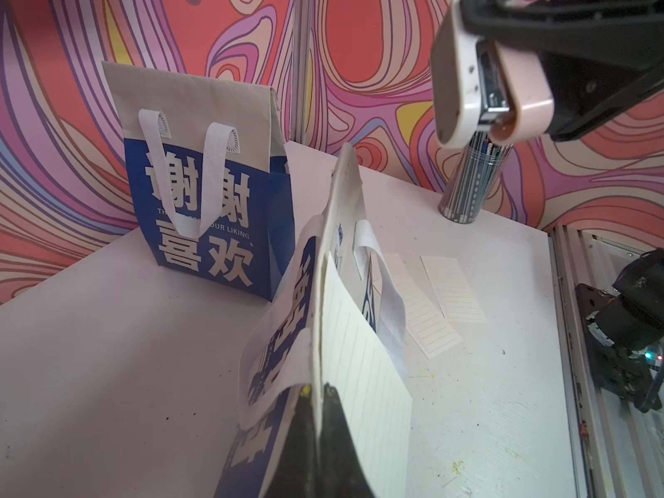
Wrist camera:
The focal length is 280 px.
Query: the depth at the surface at [130, 324]? A rough figure will do.
Result: 36 centimetres
Query: what depth is the small pink-white stapler at
A rough figure will do.
Result: 12 centimetres
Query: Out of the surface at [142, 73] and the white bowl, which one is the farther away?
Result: not found
